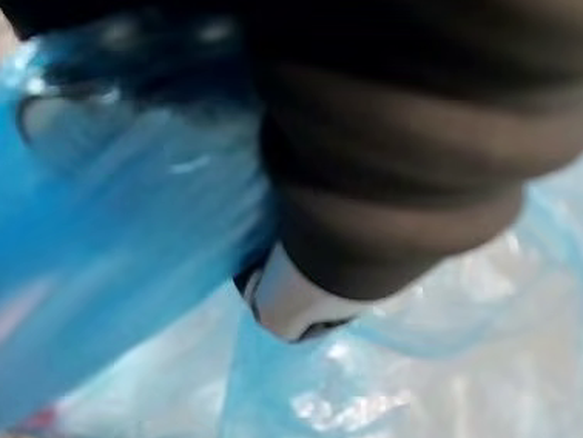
range to the bag seen at (57, 289) - 0.083 m
Euclidean point (116, 90)–the bag seen at (57, 289) - 0.038 m
camera-to-point (208, 287) distance - 0.093 m
point (168, 134) observed depth - 0.078 m
estimated depth of point (22, 221) - 0.077 m
